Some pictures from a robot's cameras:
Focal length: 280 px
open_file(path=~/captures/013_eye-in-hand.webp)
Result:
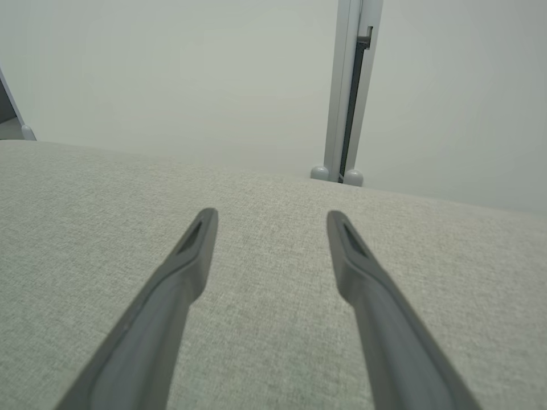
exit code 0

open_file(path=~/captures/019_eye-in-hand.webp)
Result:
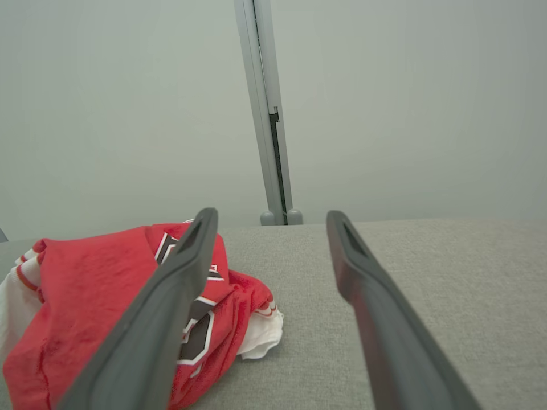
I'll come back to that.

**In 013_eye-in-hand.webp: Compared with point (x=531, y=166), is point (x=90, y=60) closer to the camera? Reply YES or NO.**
NO.

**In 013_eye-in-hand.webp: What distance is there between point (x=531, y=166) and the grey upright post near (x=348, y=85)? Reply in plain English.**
About 344 mm, straight-line.

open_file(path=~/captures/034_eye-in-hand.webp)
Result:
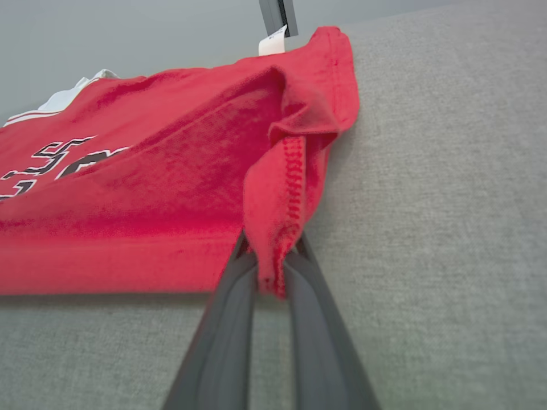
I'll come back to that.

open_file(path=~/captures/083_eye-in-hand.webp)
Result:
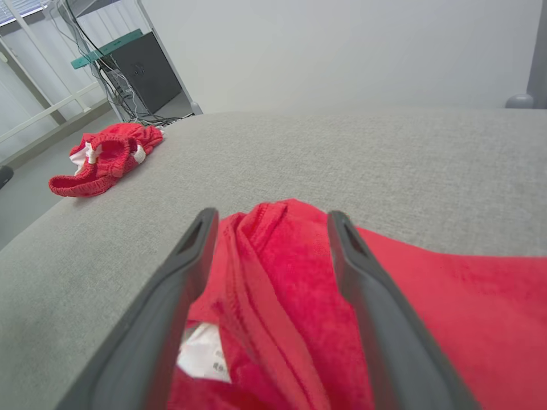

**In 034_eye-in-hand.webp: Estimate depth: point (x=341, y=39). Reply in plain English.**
It's about 233 mm away.

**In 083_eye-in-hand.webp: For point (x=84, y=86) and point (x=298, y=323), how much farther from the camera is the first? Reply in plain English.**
3029 mm.

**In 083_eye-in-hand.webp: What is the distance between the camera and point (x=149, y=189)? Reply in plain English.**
It's about 352 mm away.

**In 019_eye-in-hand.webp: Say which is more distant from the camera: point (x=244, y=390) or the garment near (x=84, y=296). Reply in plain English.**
Point (x=244, y=390), by depth.

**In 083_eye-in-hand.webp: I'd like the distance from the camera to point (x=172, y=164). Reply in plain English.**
Somewhere near 389 mm.

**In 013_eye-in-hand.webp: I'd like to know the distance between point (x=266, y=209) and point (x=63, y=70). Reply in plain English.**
They're about 791 mm apart.

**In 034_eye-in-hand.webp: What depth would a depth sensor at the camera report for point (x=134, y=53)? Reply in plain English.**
648 mm, roughly.

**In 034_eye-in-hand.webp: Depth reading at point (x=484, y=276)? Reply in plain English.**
Its depth is about 103 mm.

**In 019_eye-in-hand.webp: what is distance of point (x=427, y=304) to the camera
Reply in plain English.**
I'd say 250 mm.

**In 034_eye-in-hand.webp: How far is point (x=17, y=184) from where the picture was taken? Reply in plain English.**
212 mm, roughly.

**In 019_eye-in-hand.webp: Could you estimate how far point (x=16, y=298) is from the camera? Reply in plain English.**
About 171 mm from the camera.

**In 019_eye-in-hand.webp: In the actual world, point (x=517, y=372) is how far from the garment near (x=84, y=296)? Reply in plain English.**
I get 287 mm.

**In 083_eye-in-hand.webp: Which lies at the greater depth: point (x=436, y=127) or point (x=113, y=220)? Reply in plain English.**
Point (x=113, y=220) sits farther back.

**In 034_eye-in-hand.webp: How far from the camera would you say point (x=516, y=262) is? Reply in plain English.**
Close to 102 mm.

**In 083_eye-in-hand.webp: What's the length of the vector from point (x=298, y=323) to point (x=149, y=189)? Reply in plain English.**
roughly 285 mm

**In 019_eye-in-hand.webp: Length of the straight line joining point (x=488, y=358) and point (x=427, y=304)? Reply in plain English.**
It comes to 59 mm.

